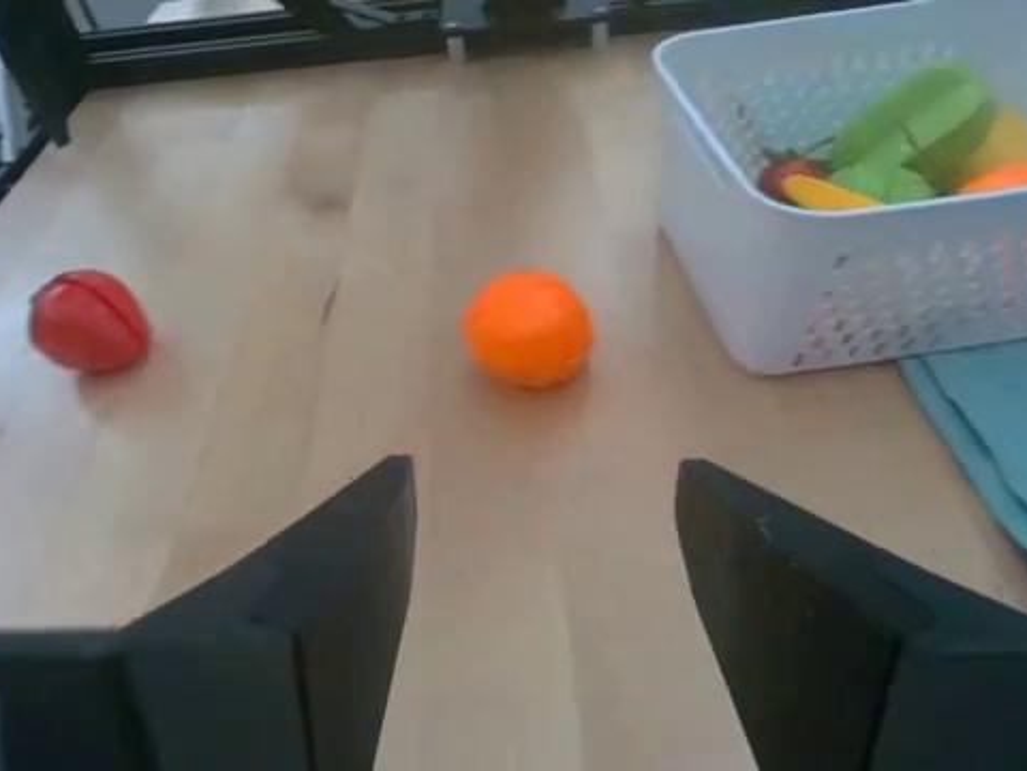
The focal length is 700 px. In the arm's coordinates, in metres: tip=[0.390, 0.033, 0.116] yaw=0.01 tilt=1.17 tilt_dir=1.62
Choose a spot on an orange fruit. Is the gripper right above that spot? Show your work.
Orange fruit: pixel (525, 322)
Where the gripper would land: (570, 766)
Error right in the picture: about -0.005 m
Error up in the picture: about 0.148 m
Picture right, in the arm's axes = (cos(yaw), sin(yaw)) = (cos(0.01), sin(0.01)) = (1.000, 0.010)
Picture up, in the arm's axes = (-sin(yaw), cos(yaw)) = (-0.010, 1.000)
Move = error right * picture right + error up * picture up = -0.005 * (1.000, 0.010) + 0.148 * (-0.010, 1.000) = (-0.006, 0.148) m
New position = tip + move = (0.390, 0.033) + (-0.006, 0.148) = (0.384, 0.181) m
Length of the move = sqrt((-0.006)^2 + 0.148^2) = 0.148 m
Lined up (within 0.02 m)? 0.148 >= 0.02, so no
